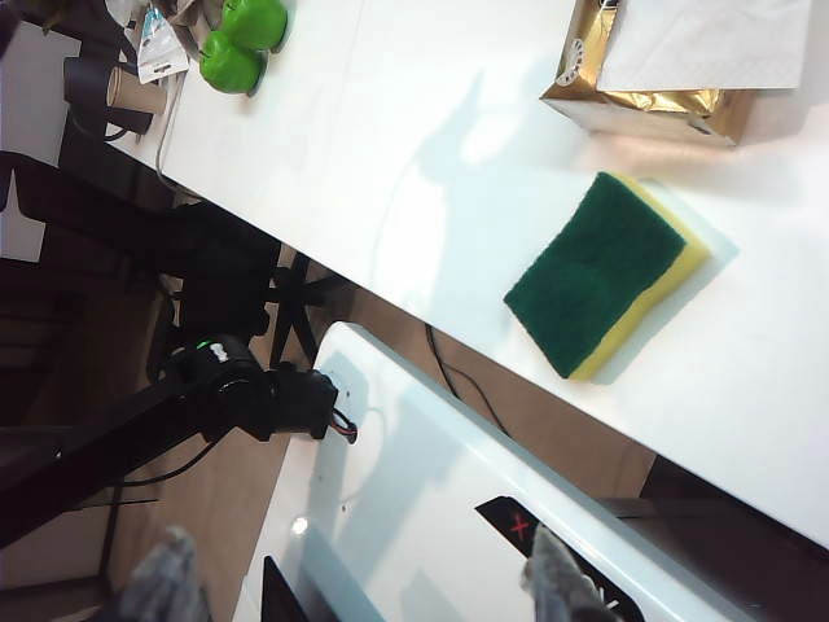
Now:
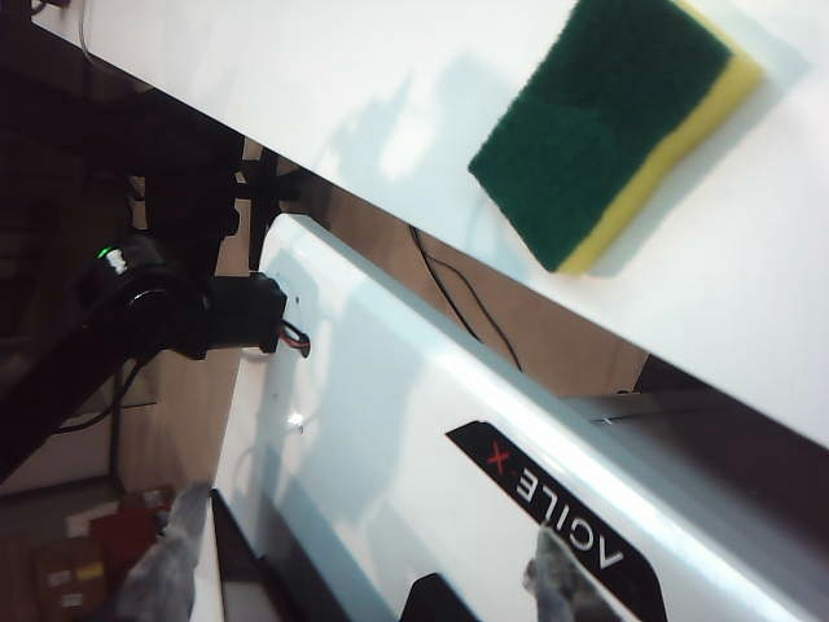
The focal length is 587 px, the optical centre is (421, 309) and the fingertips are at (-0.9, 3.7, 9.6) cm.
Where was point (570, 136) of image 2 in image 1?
[578, 284]
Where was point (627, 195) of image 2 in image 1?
[619, 326]
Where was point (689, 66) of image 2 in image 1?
[659, 245]
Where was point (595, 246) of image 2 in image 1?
[596, 362]
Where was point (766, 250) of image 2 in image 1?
[717, 370]
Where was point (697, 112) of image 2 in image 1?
[666, 274]
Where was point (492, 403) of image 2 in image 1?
[517, 483]
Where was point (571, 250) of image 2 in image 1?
[579, 363]
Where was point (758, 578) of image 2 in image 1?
[724, 620]
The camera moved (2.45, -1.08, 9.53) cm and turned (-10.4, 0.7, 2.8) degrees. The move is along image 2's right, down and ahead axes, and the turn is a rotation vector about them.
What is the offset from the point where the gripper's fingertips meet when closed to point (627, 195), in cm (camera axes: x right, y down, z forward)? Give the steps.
Match in image 1: (619, 326)
Lens distortion: small
With the camera's turn undone = (619, 326) rotated by (10.4, -0.7, -2.8) degrees = (611, 209)
Parallax in x = 611 − 627 = -16 px
Pixels from centre = 611 − 421 = 190 px
Depth = (focal length × move right − pixels from centre × move ahead) / parallax = (587 × 2.45 − 190 × 9.53) / (-16) = (1438.15 − 1810.7) / (-16) = -372.55 / (-16) = 23.3 cm
Right of the camera = (x − centre x) × depth / focal length = (627 − 421) × 23.3 / 587 = 8.2 cm
Down from the camera = (y − centre y) × depth / focal length = (195 − 309) × 23.3 / 587 = -4.5 cm
From the fingertips = (right, down, depth) − fingertips = (8.2, -4.5, 23.3) − (-0.9, 3.7, 9.6) = (9.1, -8.2, 13.7) cm
Is that point where the fingertips would close? no
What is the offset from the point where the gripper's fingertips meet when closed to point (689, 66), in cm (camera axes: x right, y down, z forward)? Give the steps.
Match in image 1: (659, 245)
Lens distortion: small
With the camera's turn undone = (659, 245) rotated by (10.4, -0.7, -2.8) degrees = (654, 122)
Parallax in y = 122 − 66 = 56 px
Pixels from centre = 122 − 309 = -187 px
Depth = (focal length × move down − pixels from centre × move ahead) / parallax = (587 × (-1.08) − (-187) × 9.53) / 56 = (-633.96 − (-1782.11)) / 56 = 1148.15 / 56 = 20.5 cm
Right of the camera = (x − centre x) × depth / focal length = (689 − 421) × 20.5 / 587 = 9.4 cm
Down from the camera = (y − centre y) × depth / focal length = (66 − 309) × 20.5 / 587 = -8.5 cm
From the fingertips = (right, down, depth) − fingertips = (9.4, -8.5, 20.5) − (-0.9, 3.7, 9.6) = (10.3, -12.2, 10.9) cm
Is that point where the fingertips would close? no
